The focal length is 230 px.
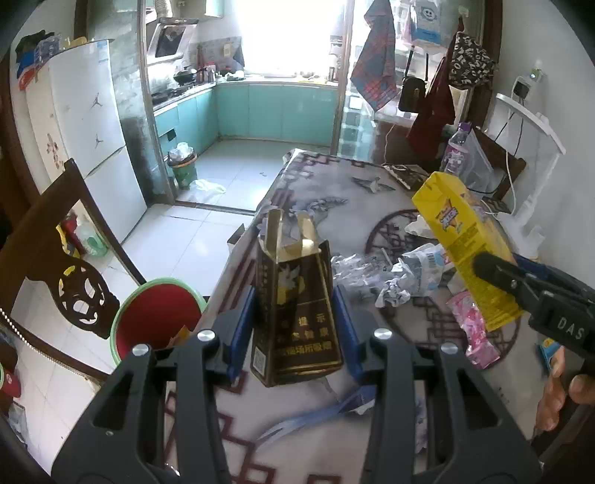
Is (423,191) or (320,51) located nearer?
(423,191)

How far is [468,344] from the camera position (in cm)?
27.6

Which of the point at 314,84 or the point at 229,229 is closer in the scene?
the point at 229,229

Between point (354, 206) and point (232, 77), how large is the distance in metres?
2.617

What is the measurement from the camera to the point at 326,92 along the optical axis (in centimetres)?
210.7

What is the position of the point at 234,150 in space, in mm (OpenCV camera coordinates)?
(-706, -947, 2420)

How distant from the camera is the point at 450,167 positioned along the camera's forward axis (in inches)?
19.32

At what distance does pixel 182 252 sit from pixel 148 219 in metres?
0.537

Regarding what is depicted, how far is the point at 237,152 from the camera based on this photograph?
7.849 feet

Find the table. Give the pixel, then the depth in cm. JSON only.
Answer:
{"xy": [335, 201], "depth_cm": 54.4}

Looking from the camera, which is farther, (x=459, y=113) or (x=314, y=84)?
(x=314, y=84)

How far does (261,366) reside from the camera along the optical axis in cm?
10.1

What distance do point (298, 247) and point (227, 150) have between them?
8.538 ft

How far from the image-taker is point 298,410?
0.229 metres

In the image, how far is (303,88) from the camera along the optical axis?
2118 millimetres

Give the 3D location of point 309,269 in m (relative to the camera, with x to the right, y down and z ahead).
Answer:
(0.007, 0.018, 0.115)

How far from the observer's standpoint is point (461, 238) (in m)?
0.136

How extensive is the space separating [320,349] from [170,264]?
1.431m
